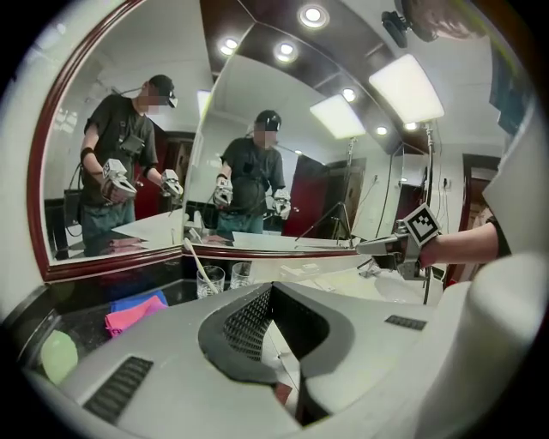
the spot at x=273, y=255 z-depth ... 0.470m.
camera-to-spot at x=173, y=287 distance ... 0.313m.
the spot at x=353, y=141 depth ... 0.928m.
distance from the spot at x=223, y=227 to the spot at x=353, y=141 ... 1.343m.
